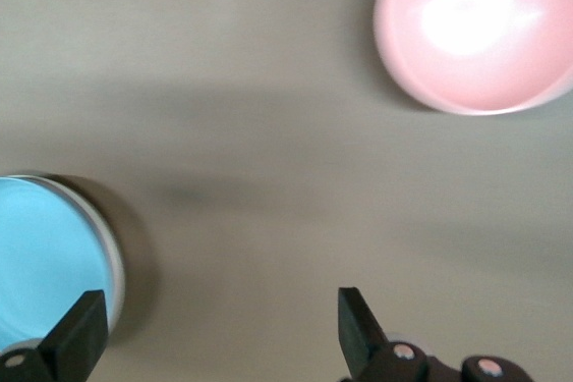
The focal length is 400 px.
Do we move right or left to line up with the light blue plate at column 21, row 250? Return JSON.
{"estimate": "left"}

Across and up/down, how far is the pink plate at column 474, row 10 from where the TCP is pointing in cm? Return JSON. Count right and up as positive.
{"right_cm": 18.2, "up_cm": 14.9}

Advance the TCP 6 centimeters along its approach direction: would it remain short of the pink plate at column 474, row 10? Return JSON.
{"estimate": true}

Forward gap along the gripper's pointing direction between gripper tips and the light blue plate at column 21, row 250 in cm? Return JSON.
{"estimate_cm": 23.0}

